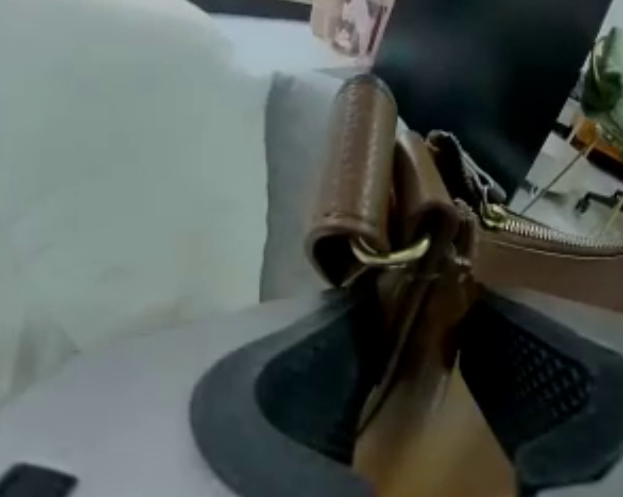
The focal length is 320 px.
Prompt: 10 cm: is the point at <266, 147> farther than that from the camera?
Response: Yes.

Prompt: 30 cm: is the point at <149, 234> farther than that from the camera?
Response: No.

Prompt: 120 cm: is the point at <258, 11> farther than that from the camera?
Response: No.

Prompt: 65 cm: is the point at <243, 234> farther than that from the camera?
Response: No.

